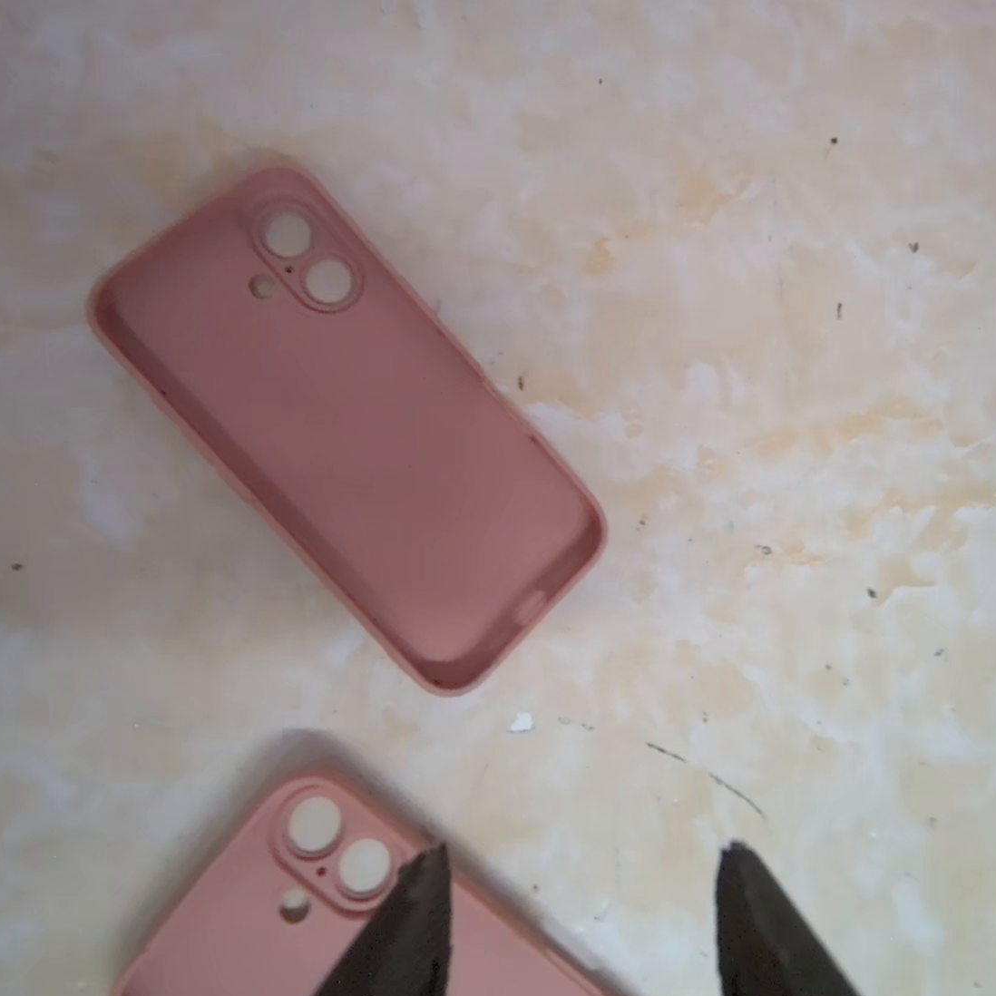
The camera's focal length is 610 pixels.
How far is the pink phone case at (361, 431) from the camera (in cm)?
17.4
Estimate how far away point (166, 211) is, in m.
0.18
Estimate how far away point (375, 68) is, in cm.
20.6
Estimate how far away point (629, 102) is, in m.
0.23
